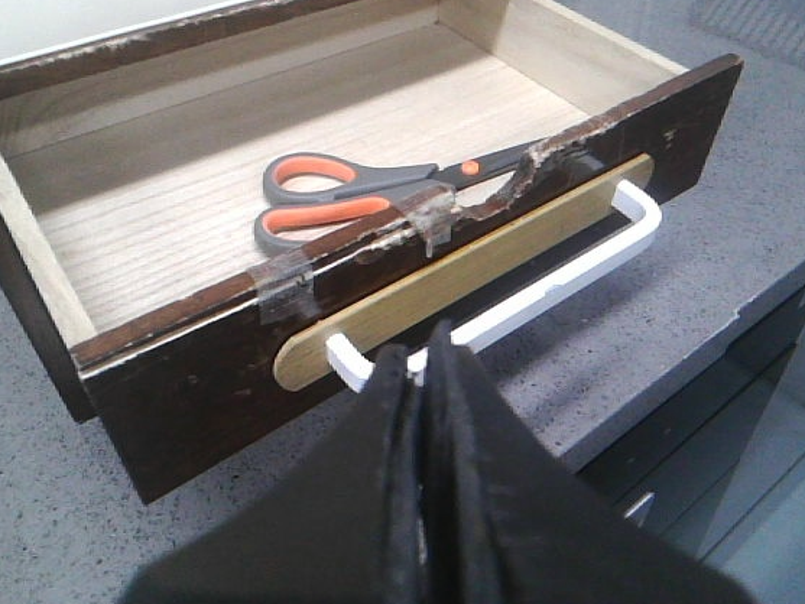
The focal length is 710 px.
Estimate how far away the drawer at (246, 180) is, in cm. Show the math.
Actual span ≈ 33.7 cm
Opposite edges: (18, 314), (552, 3)
Span in the image = √((552 − 18)² + (314 − 3)²) = 618 px
Depth = focal length × actual span / span in the image = 710 × 33.7 / 618 = 38.7 cm
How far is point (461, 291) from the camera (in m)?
0.288
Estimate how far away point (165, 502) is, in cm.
36.8
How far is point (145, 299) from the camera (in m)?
0.306
